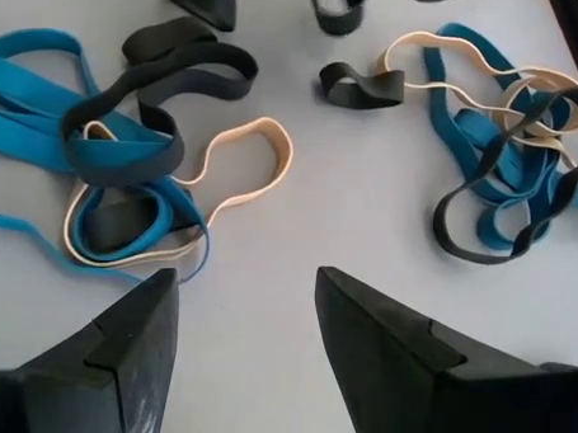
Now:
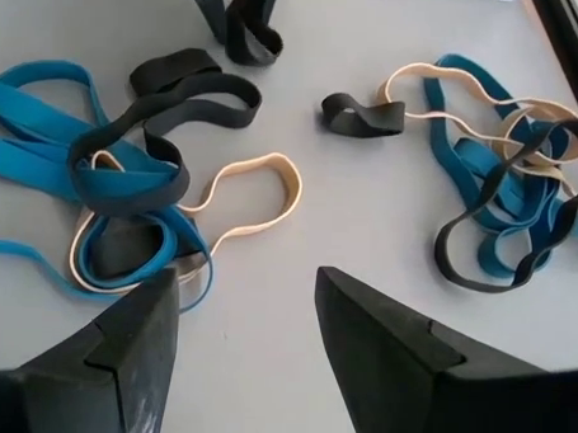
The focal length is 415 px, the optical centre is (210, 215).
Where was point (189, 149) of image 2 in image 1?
[184, 118]
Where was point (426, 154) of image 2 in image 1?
[425, 124]
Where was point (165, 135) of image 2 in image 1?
[160, 105]
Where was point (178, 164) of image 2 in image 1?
[173, 134]
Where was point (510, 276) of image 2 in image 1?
[508, 247]
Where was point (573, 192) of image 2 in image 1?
[573, 163]
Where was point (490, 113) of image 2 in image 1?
[492, 83]
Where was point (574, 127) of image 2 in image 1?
[576, 96]
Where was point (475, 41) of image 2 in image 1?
[477, 9]
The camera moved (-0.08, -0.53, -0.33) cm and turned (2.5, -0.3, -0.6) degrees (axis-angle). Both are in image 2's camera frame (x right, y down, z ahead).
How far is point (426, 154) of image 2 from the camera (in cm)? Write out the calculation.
Same point in image 1: (425, 124)
Lens distortion: small
With the camera's turn undone = (425, 124) rotated by (-2.5, 0.3, 0.6) degrees = (427, 145)
Shift in y = 145 - 154 = -9 px, too small to triangulate
Depth ≈ 29.6 cm
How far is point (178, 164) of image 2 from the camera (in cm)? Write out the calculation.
Same point in image 1: (173, 134)
Lens distortion: small
With the camera's turn undone = (173, 134) rotated by (-2.5, 0.3, 0.6) degrees = (176, 152)
Shift in y = 152 - 164 = -12 px
Pixels from centre = 152 - 215 = -63 px
Depth = (focal length * move down - pixels from centre * move ahead) / shift = (415 * (-0.53) - (-63) * (-0.33)) / (-12) = (-219.95 - 20.79) / (-12) = -240.74 / (-12) = 20.1 cm
